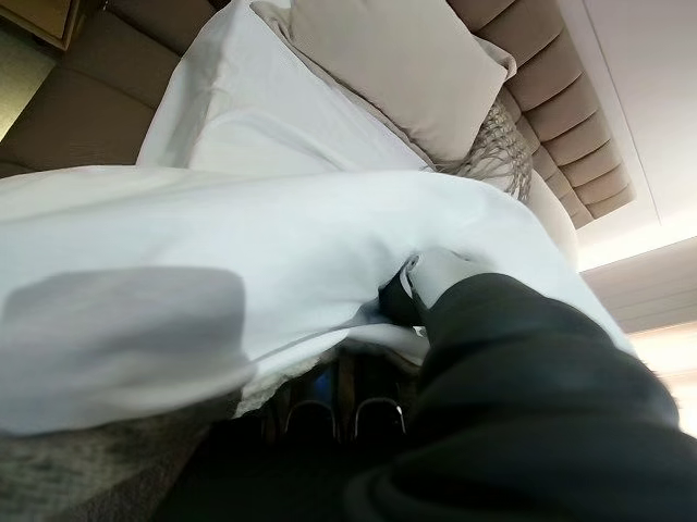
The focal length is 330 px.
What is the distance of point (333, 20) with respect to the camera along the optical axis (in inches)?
26.18

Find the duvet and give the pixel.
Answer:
[251,239]

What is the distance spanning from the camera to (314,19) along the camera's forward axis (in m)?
0.658

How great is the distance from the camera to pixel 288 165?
0.491 m

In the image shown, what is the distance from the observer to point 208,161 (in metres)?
0.406

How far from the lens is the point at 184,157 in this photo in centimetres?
43.1
